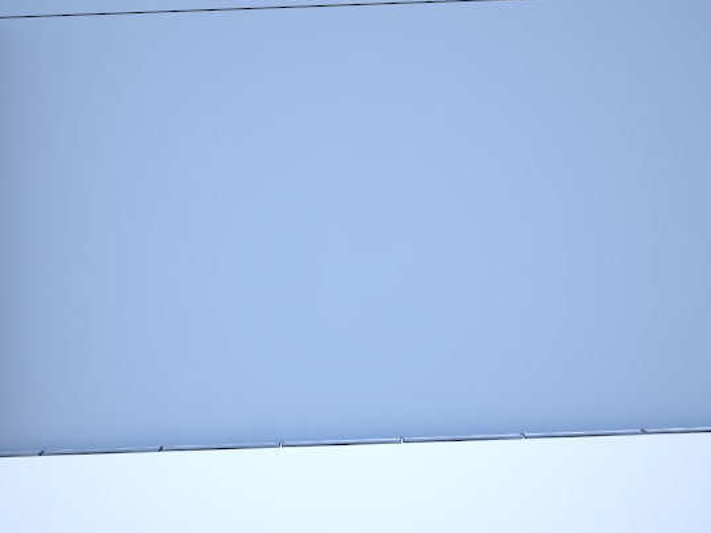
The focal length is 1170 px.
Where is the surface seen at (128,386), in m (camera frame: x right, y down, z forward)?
(-1.16, 0.60, 6.11)

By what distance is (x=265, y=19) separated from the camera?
5957mm

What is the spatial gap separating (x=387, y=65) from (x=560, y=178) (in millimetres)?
1061

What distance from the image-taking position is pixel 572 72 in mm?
5991

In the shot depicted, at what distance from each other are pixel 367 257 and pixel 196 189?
0.95m

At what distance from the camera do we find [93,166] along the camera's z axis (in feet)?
19.7

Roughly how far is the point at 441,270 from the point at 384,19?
1.33 metres

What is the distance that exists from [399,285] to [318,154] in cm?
78

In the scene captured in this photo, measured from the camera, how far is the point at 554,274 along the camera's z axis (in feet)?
19.9

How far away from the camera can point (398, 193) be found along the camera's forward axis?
6.04 metres

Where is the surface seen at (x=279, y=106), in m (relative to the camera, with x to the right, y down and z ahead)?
(-0.39, -0.82, 5.99)

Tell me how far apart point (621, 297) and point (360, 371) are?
4.54 feet

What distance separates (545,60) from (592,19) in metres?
0.32

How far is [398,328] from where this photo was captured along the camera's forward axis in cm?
609

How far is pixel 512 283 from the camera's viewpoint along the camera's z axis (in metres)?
6.08

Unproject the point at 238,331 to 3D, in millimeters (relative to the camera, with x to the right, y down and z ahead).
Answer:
(-597, 328, 6087)

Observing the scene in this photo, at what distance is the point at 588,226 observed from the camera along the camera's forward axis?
19.9ft

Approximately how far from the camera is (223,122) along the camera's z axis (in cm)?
600
